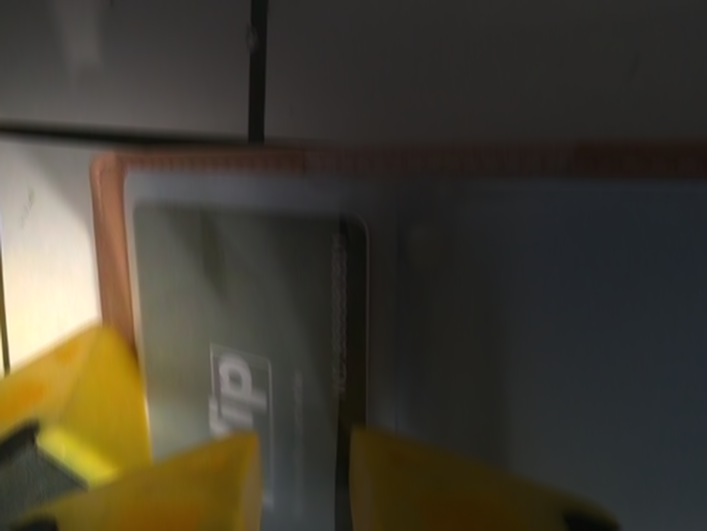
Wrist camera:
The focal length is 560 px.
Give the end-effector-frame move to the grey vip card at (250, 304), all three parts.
1.0 centimeters to the left, 1.8 centimeters up, 1.9 centimeters forward
